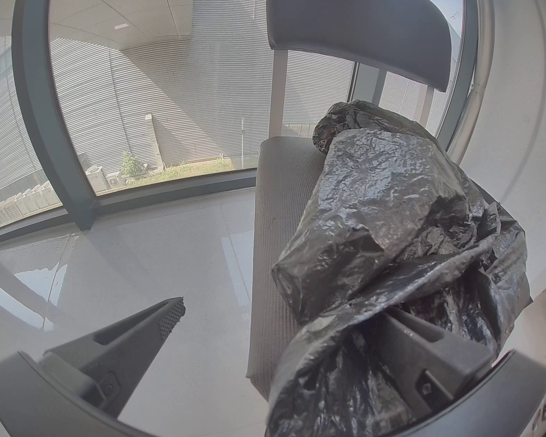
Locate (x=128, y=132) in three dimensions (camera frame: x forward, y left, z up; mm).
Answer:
(581, 620, 372)

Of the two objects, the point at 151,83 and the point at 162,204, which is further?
the point at 162,204

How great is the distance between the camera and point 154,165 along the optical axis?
2.384 ft

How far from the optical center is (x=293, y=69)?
2.240ft

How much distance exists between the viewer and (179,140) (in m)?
0.71

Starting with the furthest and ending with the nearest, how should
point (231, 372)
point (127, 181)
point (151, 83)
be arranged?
1. point (127, 181)
2. point (151, 83)
3. point (231, 372)

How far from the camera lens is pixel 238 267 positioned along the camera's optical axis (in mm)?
596

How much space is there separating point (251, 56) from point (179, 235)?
0.82 metres

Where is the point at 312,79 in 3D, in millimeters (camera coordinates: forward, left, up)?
(742, -208, 687)

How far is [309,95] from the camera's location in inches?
31.32

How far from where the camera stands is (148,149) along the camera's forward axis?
0.67m

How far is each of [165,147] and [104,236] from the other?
0.49 m

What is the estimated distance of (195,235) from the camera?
673mm

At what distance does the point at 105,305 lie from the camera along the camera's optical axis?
40.6 cm

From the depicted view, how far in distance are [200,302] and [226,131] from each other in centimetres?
72.8

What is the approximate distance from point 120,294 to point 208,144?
0.72m

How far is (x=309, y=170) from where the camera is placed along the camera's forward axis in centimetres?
22.0

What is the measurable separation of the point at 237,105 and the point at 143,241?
71.8 centimetres

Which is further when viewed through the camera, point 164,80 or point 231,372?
point 164,80

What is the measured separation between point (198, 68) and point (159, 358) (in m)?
1.01

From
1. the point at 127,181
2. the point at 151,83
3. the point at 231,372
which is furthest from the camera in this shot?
the point at 127,181

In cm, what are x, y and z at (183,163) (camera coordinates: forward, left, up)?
(78.5, 43.3, 26.6)
